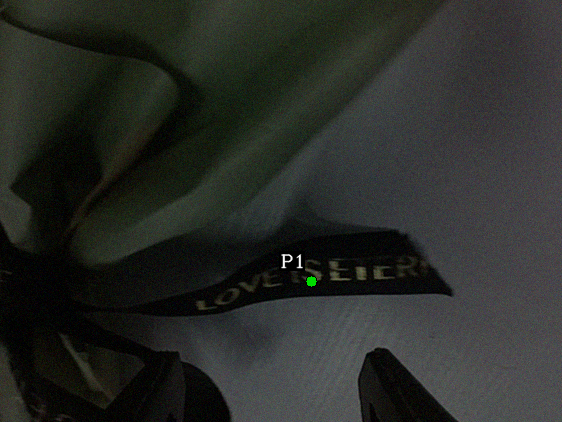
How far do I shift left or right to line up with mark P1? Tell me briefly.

Approximately 1.3 cm to the right.

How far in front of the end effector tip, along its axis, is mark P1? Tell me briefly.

Still 4.4 cm.

